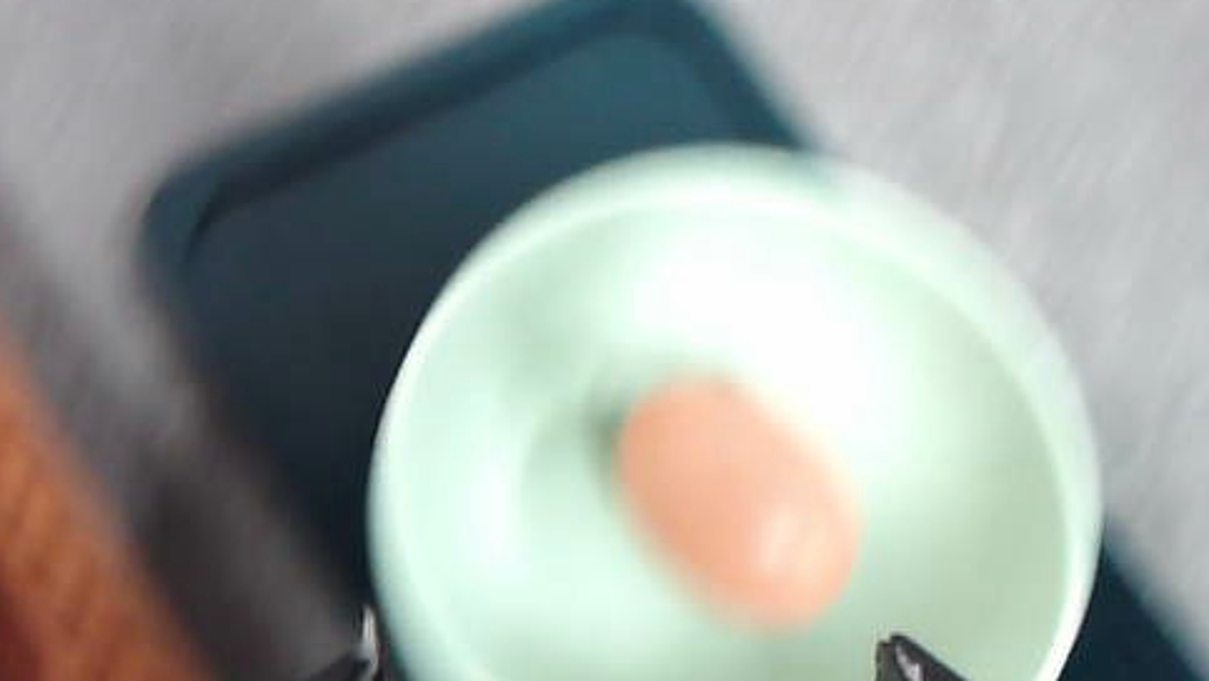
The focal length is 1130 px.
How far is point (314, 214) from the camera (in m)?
0.285
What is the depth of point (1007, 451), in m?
0.245
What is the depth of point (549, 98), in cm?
30.2
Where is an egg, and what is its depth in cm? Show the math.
Pixel: (729, 491)
Edges: (645, 396), (829, 603)
Size in pixels = sqrt((829 - 645)^2 + (603 - 396)^2) = 277 px
Physical size ≈ 6.5 cm
Distance = focal length * physical size / size in pixels = 1130 * 6.5 / 277 = 26.5 cm
